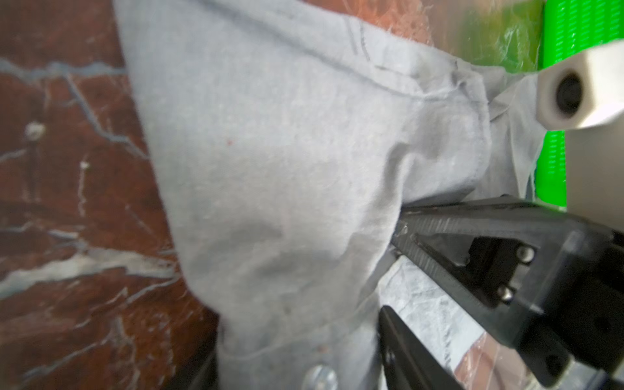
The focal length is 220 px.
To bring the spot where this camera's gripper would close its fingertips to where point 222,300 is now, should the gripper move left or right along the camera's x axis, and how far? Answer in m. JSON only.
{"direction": "left", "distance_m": 0.032}

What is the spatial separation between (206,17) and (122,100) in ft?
0.127

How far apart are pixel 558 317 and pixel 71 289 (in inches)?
7.59

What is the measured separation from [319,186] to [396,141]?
5.1 centimetres

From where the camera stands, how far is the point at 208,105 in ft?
0.259

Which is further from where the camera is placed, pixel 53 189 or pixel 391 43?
pixel 391 43

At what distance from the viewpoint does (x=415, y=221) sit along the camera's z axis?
0.389 ft

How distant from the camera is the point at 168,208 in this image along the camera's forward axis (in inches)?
3.16

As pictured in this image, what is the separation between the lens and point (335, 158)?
99mm

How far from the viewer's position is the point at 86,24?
67 mm

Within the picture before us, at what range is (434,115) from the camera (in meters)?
0.125

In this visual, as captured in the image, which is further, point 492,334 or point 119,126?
point 492,334

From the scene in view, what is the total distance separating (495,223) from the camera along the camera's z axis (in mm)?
107

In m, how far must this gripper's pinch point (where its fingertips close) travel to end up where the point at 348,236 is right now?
0.039

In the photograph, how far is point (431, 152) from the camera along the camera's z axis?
4.73 inches

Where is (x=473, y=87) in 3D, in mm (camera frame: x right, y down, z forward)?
(99, -61, 133)

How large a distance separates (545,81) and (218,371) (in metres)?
0.184

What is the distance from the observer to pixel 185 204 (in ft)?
0.269

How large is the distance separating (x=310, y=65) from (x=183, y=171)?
0.064 metres

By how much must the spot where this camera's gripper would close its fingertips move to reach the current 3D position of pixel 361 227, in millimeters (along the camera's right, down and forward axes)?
(26, -36, 13)

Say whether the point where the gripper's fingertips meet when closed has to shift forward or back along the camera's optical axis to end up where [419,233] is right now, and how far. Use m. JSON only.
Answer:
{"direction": "forward", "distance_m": 0.027}

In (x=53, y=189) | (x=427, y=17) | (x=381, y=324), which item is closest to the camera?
(x=53, y=189)

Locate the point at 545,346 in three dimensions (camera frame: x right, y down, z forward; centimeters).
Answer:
(10.3, 6.2, 9.6)

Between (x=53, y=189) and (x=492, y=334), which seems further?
(x=492, y=334)

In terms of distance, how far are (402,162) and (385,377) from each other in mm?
88

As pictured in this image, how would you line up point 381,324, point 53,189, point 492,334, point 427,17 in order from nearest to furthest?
point 53,189 < point 381,324 < point 492,334 < point 427,17

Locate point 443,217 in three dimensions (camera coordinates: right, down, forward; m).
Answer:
(0.070, 0.011, 0.114)
